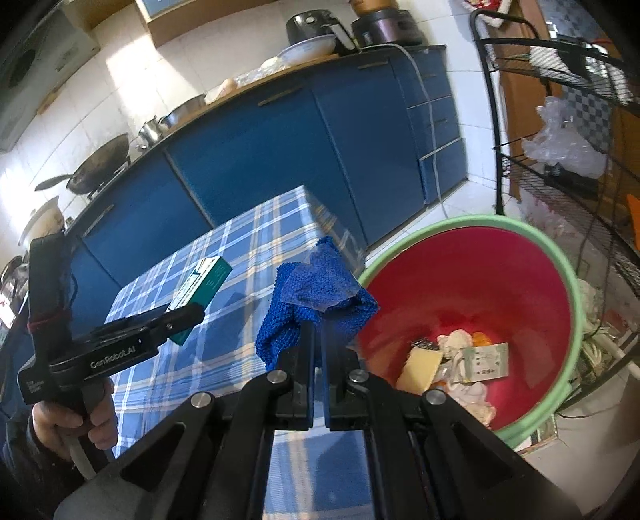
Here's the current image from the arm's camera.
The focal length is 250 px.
Less than 3.7 in between the lens and the crumpled blue cloth at (316, 292)?

no

Less than 3 in between the lens and pixel (273, 325)?

no

Less than 30 in between the lens and pixel (387, 369)?

yes

Less than 40 in between the lens and pixel (343, 112)?

yes

Less than 16 in between the lens and pixel (320, 90)?

no

Less than 15 in between the lens and pixel (307, 163)?

no

